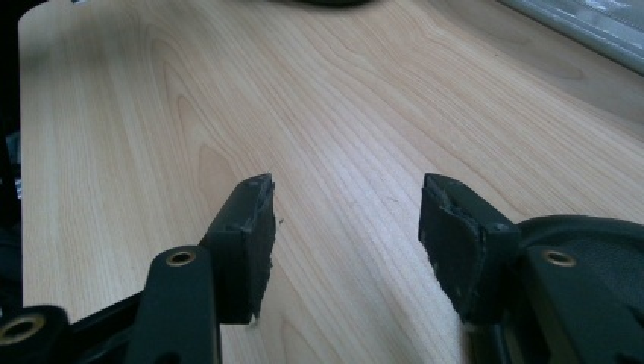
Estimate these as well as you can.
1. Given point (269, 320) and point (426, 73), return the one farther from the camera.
Point (426, 73)
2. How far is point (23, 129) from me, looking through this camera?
26.5 cm
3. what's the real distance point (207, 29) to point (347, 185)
20.8 cm
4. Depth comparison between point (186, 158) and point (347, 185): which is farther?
Point (186, 158)
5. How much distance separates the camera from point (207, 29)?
29.2 cm
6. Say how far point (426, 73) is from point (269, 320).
18.1 cm
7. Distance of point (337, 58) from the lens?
24.4 cm
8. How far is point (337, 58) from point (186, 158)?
13.0 cm
